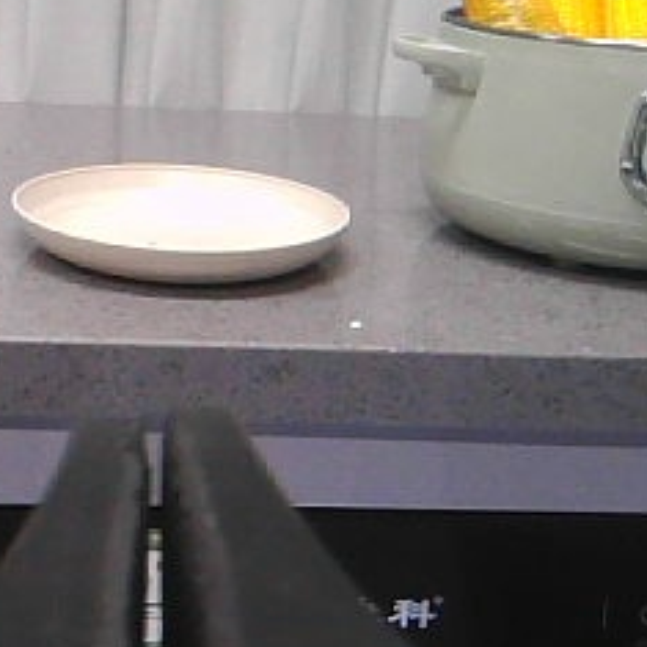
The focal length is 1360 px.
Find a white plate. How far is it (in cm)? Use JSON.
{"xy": [144, 221], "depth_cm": 81.3}
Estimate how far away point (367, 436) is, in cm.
65.7
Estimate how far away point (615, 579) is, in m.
0.68
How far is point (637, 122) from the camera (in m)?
0.72
